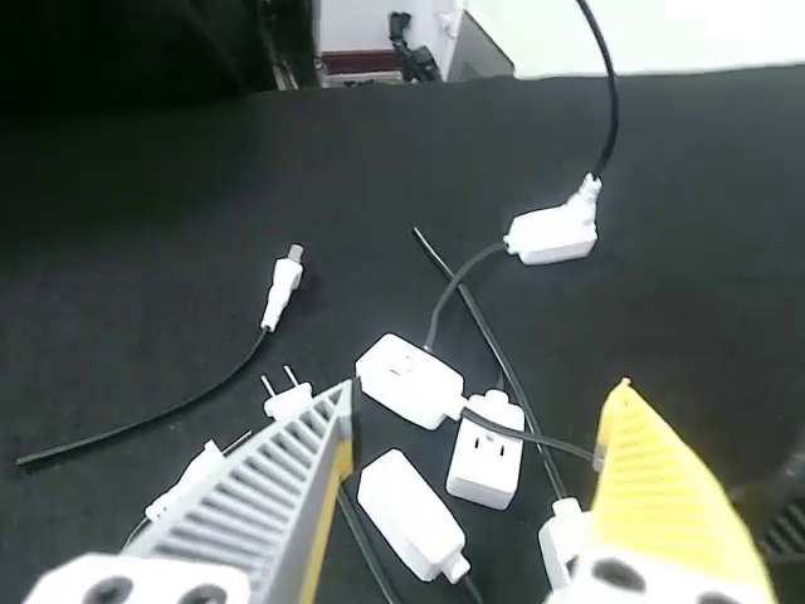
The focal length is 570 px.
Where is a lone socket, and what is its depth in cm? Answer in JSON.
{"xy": [554, 234], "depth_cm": 35.2}
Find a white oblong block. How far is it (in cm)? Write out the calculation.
Location: (414, 514)
Edges: (369, 464), (458, 578)
Apparent size = √((458 - 369)² + (578 - 464)²) = 145 px
Real size ≈ 5.6 cm
Distance = focal length · real size / apparent size = 570 · 5.6 / 145 = 22.0 cm
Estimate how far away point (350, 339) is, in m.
0.307
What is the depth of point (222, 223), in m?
0.344
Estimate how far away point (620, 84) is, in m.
0.473
